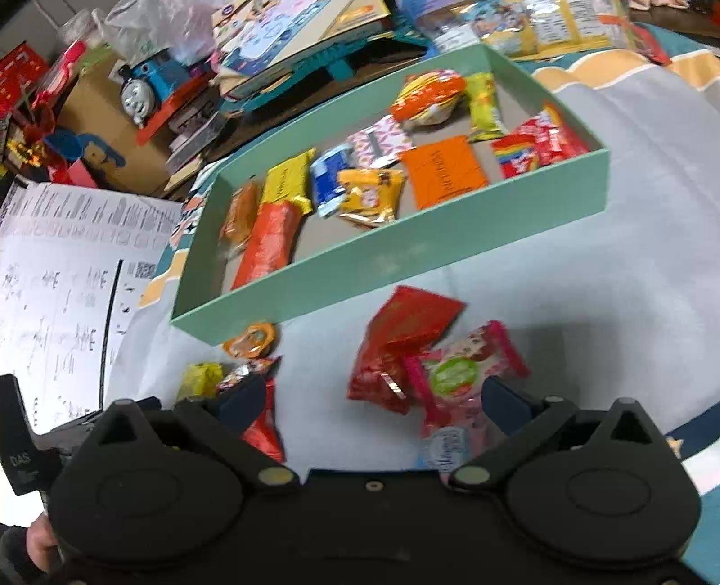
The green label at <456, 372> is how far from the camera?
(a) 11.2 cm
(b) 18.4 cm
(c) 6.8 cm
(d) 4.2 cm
(b) 18.4 cm
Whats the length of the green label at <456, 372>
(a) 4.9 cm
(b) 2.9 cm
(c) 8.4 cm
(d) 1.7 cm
(b) 2.9 cm
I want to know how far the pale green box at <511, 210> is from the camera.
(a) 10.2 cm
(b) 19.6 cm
(b) 19.6 cm
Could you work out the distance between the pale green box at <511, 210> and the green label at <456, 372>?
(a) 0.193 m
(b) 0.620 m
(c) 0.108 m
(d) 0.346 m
(c) 0.108 m
